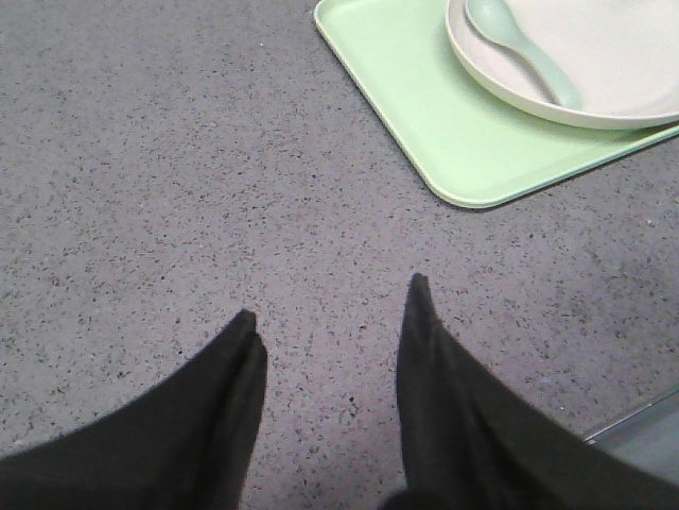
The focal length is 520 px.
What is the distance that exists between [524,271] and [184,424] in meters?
0.279

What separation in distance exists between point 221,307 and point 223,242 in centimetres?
4.7

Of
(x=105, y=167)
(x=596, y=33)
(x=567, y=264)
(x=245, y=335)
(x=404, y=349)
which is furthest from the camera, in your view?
(x=596, y=33)

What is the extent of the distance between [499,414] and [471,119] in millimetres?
343

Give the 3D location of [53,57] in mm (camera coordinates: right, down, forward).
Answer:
(-251, -152, 459)

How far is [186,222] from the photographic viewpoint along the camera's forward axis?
34.9 cm

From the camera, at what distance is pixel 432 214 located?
34.7cm

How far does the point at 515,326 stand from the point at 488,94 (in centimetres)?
19.7

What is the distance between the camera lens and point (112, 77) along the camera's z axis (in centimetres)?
44.2

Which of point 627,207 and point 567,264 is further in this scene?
point 627,207

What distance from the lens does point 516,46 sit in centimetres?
43.8

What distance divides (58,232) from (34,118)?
0.123 metres

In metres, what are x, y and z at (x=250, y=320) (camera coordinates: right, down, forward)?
(-0.020, 0.020, 0.115)

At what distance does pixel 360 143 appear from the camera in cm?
38.7

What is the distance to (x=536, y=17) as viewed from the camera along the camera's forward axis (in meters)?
0.463

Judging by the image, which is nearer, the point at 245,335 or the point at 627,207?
the point at 245,335

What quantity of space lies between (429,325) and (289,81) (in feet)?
1.169

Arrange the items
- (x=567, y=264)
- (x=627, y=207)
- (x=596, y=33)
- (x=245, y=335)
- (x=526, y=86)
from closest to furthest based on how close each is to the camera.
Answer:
(x=245, y=335)
(x=567, y=264)
(x=627, y=207)
(x=526, y=86)
(x=596, y=33)

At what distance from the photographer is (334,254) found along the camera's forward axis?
1.085 feet

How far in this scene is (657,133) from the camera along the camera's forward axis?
379 mm

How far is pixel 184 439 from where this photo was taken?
7.2cm

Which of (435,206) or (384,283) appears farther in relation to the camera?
(435,206)

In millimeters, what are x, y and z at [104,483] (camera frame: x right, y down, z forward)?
(-27, 29, 60)
